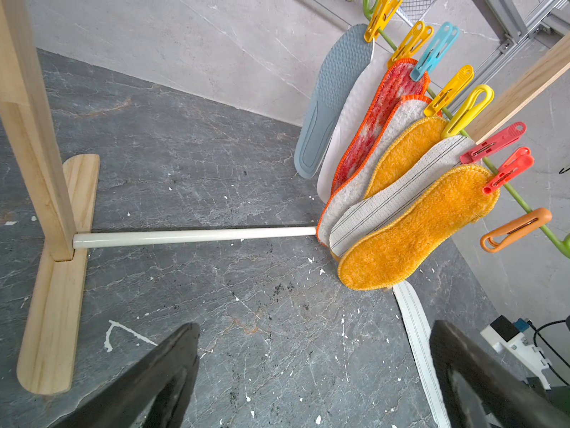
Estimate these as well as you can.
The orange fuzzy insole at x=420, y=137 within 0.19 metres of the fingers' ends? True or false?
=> false
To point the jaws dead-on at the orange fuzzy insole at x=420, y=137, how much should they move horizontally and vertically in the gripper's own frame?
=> right: 0.119 metres / up: 0.029 metres
